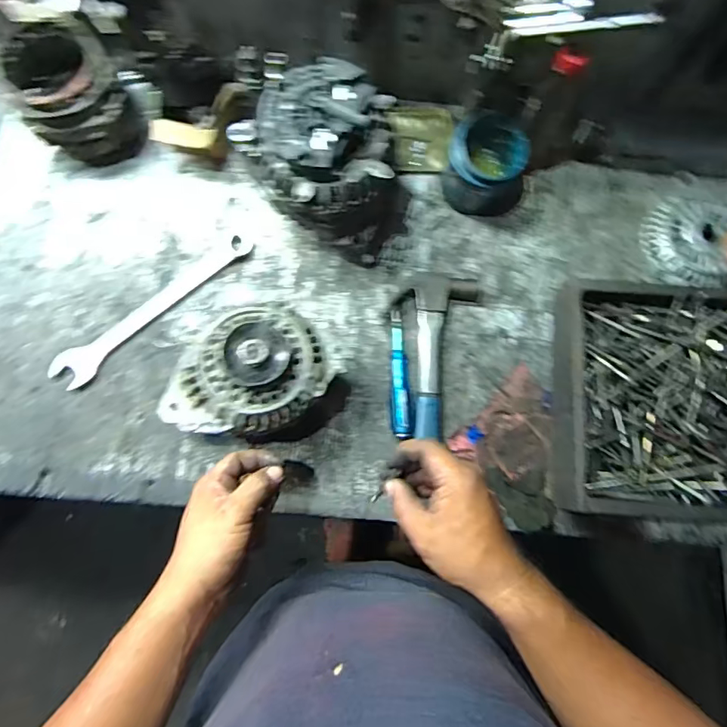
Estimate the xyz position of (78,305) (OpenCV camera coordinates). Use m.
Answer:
(-0.360, -0.076, 0.665)

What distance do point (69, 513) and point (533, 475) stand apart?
4.545 feet

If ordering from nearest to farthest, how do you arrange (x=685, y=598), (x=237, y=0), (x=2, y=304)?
(x=237, y=0)
(x=2, y=304)
(x=685, y=598)

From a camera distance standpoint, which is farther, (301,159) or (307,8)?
(307,8)

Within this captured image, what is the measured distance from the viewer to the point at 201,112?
633mm

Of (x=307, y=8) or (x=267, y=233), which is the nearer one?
(x=307, y=8)

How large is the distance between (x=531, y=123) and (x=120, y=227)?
0.55m

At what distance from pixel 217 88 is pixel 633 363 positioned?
611mm

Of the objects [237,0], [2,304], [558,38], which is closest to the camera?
[558,38]

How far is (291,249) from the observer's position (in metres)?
0.69

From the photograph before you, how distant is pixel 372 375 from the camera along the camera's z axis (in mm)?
637

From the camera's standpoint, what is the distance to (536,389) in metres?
0.62

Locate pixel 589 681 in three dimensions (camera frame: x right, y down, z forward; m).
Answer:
(0.171, 0.236, 0.374)

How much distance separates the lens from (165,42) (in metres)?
0.66

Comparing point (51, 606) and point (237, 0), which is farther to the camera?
point (51, 606)

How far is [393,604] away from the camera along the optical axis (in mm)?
439

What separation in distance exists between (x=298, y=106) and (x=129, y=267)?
0.32 metres

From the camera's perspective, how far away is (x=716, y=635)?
1340mm

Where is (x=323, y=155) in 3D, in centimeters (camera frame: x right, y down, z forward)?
(-3.8, -20.7, 49.1)

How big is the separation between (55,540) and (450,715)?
5.051 ft

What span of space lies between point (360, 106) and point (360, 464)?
40.4cm

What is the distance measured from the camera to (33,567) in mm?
1495

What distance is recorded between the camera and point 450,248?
67.6cm
